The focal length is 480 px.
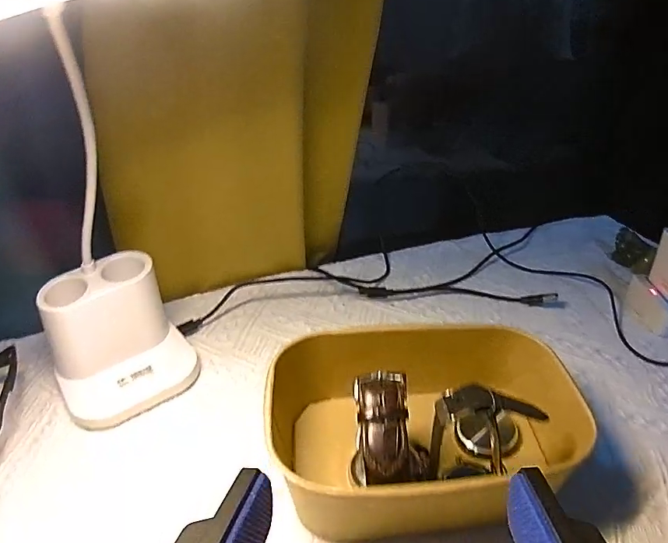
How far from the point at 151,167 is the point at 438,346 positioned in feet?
0.828

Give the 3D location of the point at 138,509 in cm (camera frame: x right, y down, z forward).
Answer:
(-11.3, 12.5, 22.6)

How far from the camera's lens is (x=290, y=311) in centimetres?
39.9

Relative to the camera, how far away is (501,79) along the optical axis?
51.4 centimetres

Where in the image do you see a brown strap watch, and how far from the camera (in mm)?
(384, 424), 199 mm

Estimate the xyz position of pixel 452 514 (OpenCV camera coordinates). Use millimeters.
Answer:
(54, 112, 196)

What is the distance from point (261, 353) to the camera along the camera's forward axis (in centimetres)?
35.0

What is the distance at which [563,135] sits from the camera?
23.33 inches

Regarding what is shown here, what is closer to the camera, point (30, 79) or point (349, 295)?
point (30, 79)

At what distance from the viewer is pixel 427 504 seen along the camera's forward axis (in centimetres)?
18.7

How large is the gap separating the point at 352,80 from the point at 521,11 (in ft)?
0.964

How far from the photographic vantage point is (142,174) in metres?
0.353

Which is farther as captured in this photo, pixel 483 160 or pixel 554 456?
pixel 483 160

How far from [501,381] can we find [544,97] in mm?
432

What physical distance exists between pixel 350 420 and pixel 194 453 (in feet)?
0.323

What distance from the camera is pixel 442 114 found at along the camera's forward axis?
501 mm

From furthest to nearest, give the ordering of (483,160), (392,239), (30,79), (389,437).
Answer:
(483,160) > (392,239) > (30,79) > (389,437)

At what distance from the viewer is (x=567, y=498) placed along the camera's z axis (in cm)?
22.6

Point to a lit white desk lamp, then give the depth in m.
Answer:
[114, 347], 0.312 m

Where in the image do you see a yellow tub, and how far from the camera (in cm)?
[435,501], 18.7 cm
